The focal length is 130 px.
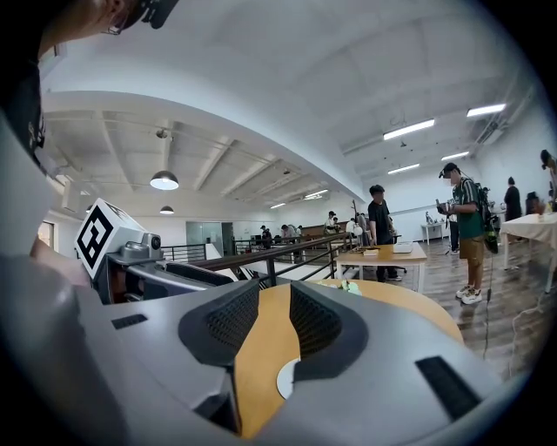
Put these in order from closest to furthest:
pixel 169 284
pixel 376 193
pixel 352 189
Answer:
pixel 169 284 < pixel 376 193 < pixel 352 189

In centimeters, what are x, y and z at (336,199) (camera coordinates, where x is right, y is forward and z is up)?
(284.6, 589.0, 96.2)

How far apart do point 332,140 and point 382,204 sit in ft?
7.261

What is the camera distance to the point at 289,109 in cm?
178.2

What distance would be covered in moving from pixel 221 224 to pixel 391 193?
25.127 feet

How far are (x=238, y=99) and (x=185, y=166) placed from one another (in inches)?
154.28

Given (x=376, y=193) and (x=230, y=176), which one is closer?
(x=376, y=193)

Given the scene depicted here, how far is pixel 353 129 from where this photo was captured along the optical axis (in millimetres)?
2657

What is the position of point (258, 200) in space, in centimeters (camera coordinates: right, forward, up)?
(-93.7, 660.4, 94.2)

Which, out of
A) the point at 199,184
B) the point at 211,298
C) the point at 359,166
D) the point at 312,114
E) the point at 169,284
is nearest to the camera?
the point at 211,298

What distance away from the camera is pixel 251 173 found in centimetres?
466.1

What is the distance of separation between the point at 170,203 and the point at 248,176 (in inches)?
148.43

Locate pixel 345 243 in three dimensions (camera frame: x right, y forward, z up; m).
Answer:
(1.598, 2.793, -0.557)

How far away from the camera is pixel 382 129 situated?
249.9 centimetres

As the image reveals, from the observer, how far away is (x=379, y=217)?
70.98 inches

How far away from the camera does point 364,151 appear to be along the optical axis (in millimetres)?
3389

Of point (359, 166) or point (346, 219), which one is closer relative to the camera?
point (359, 166)

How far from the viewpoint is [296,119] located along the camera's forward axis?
6.112 ft

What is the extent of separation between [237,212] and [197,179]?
96.19 inches

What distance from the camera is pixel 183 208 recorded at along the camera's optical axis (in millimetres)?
5253

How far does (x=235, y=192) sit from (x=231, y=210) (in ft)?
3.232

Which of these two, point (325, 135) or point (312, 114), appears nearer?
point (312, 114)

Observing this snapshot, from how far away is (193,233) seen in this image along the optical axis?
5490 mm
